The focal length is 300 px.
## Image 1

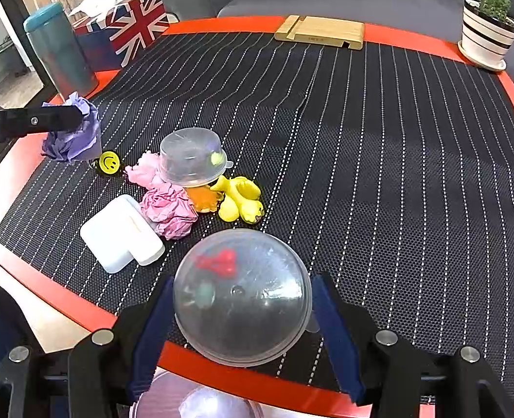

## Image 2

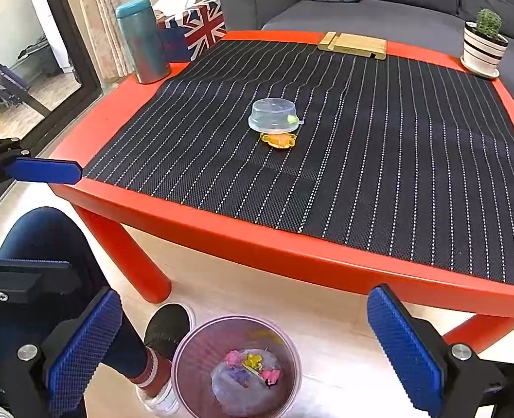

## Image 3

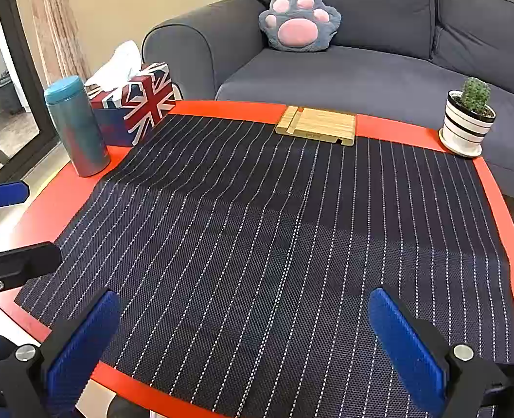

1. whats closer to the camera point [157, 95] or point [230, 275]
point [230, 275]
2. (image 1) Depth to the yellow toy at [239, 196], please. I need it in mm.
about 214 millimetres
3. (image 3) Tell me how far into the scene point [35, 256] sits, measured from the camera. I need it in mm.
about 118 millimetres
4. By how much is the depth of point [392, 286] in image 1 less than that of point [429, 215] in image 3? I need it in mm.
157 millimetres
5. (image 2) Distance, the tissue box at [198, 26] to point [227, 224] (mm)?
about 452 millimetres
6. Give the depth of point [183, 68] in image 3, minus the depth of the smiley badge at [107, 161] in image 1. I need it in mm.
430 millimetres
